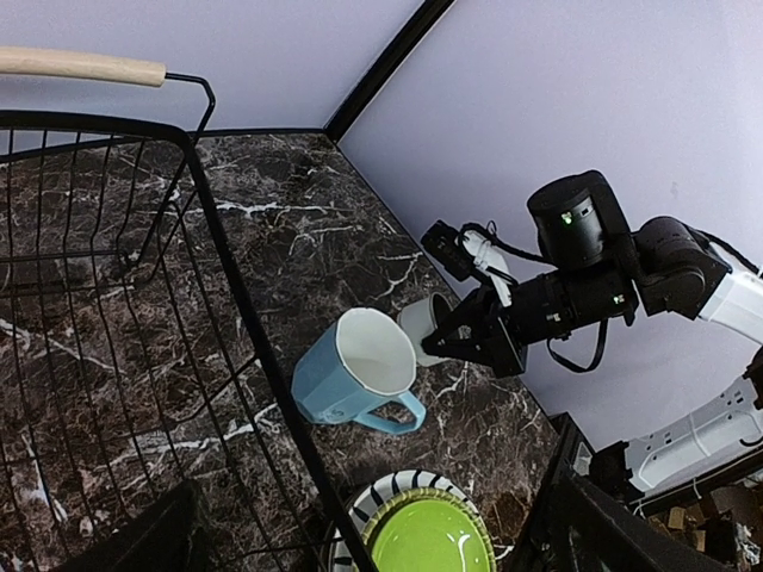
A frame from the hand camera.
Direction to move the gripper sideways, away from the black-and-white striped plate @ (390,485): left.
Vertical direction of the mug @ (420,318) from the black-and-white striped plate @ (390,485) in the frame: up
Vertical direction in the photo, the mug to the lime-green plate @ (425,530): down.
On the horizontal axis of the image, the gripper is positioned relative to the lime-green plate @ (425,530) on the left.
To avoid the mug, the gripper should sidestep left.
